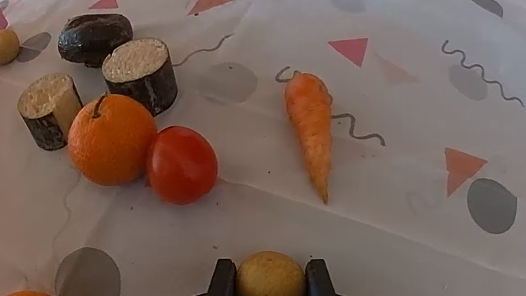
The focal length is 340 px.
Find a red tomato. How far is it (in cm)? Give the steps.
Position in the image: (182, 164)
Opposite edges: (182, 126), (182, 205)
Apparent size = 205 - 126 = 79 px
Physical size: about 3.1 cm
Depth = focal length * physical size / apparent size = 340 * 3.1 / 79 = 13.3 cm
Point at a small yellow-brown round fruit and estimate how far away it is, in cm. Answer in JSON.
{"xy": [270, 295], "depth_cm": 10.7}
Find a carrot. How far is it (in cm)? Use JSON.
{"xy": [312, 130], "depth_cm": 14.6}
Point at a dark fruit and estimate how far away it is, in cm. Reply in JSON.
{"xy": [95, 39], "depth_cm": 15.8}
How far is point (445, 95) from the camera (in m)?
0.177
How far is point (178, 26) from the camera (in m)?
0.200
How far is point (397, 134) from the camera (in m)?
0.161
